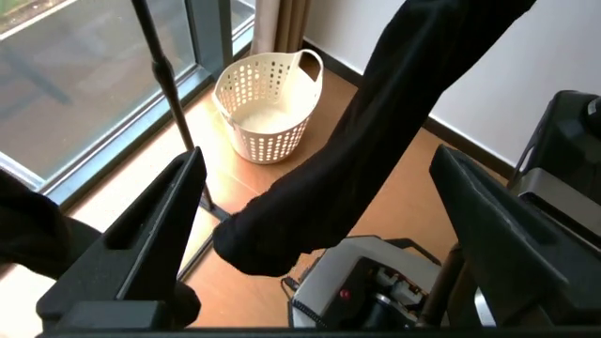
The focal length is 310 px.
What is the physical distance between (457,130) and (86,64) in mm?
1601

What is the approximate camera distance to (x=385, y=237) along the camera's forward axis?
126.7 cm

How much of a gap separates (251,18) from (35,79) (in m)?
1.090

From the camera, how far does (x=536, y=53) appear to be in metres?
1.064

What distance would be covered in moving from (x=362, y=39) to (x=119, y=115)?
115.3 cm

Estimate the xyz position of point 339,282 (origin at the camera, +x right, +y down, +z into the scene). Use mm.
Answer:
(131, 353, 936)

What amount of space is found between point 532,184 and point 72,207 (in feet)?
4.784

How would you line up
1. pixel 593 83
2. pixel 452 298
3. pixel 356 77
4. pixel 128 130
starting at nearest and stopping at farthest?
pixel 452 298 → pixel 593 83 → pixel 128 130 → pixel 356 77

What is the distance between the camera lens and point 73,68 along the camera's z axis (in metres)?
1.028

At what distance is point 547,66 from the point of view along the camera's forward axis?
107.5 cm

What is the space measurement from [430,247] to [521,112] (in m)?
0.676

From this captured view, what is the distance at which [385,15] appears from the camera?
1.294 meters

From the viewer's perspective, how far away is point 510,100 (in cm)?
123.6

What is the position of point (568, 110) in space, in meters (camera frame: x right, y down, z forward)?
(0.461, -0.099, 0.509)

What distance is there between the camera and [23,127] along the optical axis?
39.42 inches

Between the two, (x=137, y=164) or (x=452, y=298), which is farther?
(x=137, y=164)

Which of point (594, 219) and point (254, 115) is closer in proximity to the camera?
point (594, 219)

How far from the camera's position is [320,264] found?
96.1cm

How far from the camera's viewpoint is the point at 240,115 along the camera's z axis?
1.422m

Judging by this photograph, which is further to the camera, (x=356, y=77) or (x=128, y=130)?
(x=356, y=77)

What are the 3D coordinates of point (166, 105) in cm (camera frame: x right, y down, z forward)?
(-59.8, -28.9, 138.4)

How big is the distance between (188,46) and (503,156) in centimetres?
158.2

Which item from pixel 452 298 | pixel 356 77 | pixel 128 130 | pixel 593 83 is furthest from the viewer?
pixel 356 77
